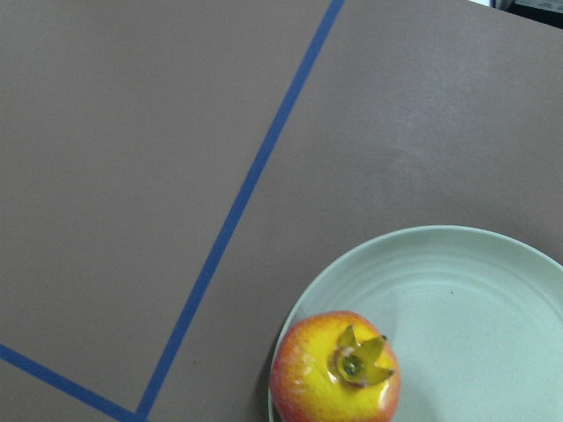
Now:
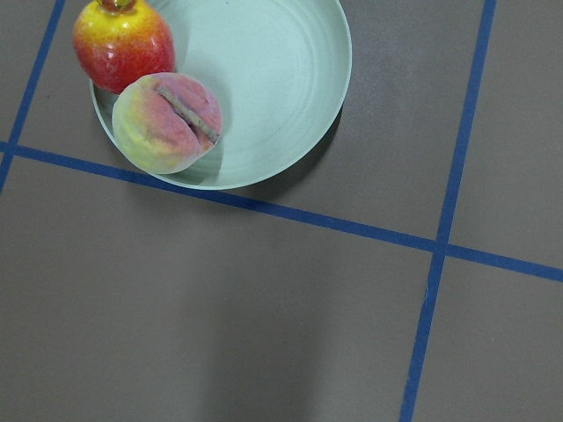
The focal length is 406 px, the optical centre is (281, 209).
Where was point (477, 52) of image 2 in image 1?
out of view
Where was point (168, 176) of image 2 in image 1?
out of view
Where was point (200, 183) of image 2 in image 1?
out of view
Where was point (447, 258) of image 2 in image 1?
out of view
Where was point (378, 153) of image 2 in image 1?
out of view
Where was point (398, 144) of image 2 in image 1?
out of view
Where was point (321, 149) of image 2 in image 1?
out of view
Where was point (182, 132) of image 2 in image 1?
out of view
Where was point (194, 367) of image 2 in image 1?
out of view
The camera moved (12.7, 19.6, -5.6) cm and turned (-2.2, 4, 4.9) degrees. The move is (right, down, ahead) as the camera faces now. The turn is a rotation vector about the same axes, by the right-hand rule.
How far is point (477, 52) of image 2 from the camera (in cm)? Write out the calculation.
In image 1: out of view, so can't triangulate
Depth ≈ 36.4 cm
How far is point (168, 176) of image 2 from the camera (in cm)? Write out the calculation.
In image 1: out of view, so can't triangulate
Depth ≈ 34.4 cm
